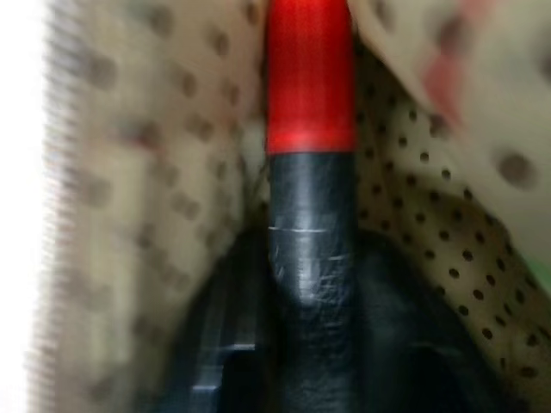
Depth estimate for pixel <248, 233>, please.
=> 8.4 centimetres
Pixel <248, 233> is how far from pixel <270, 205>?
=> 1.2 centimetres
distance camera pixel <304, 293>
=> 7.0 centimetres
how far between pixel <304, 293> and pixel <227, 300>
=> 1.6 centimetres
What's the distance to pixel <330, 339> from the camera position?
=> 7.0 centimetres
